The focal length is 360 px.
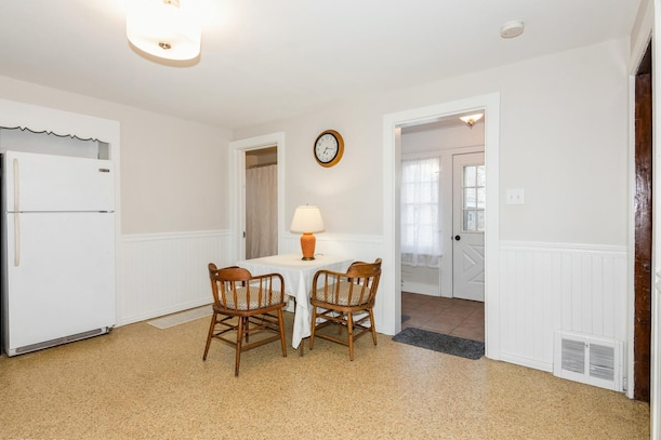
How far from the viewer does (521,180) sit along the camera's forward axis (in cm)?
275

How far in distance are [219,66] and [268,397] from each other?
7.98ft

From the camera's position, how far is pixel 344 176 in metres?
3.75

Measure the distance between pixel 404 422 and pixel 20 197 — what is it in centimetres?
334

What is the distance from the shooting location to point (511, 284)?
2.81m

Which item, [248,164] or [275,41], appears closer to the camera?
[275,41]

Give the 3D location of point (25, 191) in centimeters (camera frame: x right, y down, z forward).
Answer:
(-251, -23, 292)

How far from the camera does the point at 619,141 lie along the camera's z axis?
94.5 inches

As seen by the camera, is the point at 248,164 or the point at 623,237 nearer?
the point at 623,237

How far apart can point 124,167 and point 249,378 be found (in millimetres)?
2618

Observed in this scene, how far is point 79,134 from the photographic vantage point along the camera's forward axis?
3.43 metres

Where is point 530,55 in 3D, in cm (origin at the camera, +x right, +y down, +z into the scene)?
(146, -120, 265)

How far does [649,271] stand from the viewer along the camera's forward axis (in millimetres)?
2205

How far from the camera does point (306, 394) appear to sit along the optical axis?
2340 millimetres

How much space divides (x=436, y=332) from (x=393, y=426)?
171cm

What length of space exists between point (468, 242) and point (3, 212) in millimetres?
5047

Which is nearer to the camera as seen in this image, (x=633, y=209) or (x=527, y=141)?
(x=633, y=209)

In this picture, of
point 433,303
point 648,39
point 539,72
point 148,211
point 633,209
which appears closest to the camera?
point 648,39

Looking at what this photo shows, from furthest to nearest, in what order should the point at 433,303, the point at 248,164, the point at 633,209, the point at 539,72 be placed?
1. the point at 248,164
2. the point at 433,303
3. the point at 539,72
4. the point at 633,209

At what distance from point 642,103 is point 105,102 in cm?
443

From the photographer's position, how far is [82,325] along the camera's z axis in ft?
10.8

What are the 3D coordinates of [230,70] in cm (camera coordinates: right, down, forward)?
(-80, -120, 288)

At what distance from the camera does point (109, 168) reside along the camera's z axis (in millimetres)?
3480
